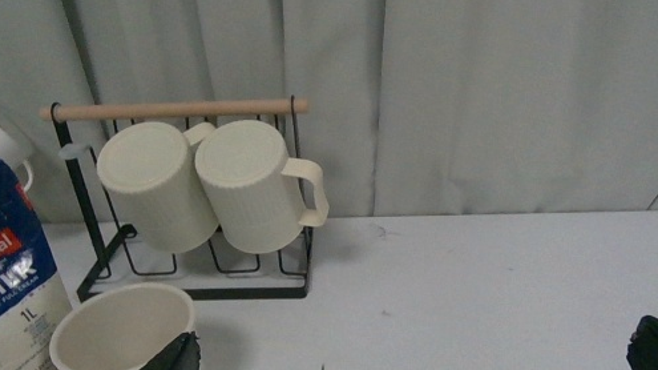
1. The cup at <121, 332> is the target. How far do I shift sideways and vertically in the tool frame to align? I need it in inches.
Left: 7.4 inches / down: 8.5 inches.
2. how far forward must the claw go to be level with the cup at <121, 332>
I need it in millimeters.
Approx. 237 millimeters.
